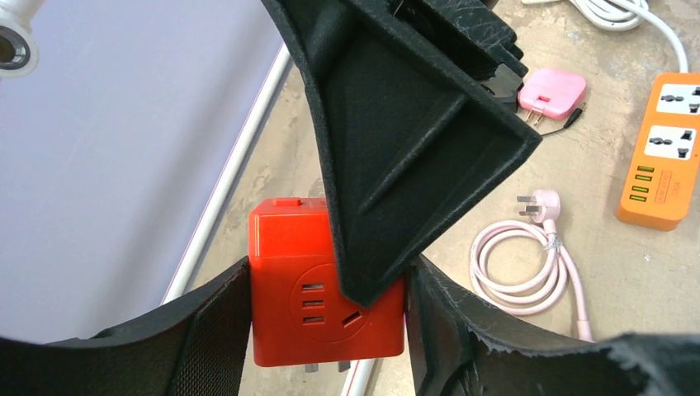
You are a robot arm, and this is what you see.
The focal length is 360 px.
> Between the surface at column 394, row 348 and the surface at column 609, row 241, what's closest to the camera?
the surface at column 394, row 348
> Between the surface at column 178, row 134 and the surface at column 561, row 359, what's closest to the camera?
the surface at column 561, row 359
> Between the surface at column 668, row 322 and the surface at column 235, row 274, what's closest to the camera?
the surface at column 235, row 274
> Compute the depth of the surface at column 549, row 238 in camera coordinates. (Unit: mm) A rough figure will do.
approx. 366 mm
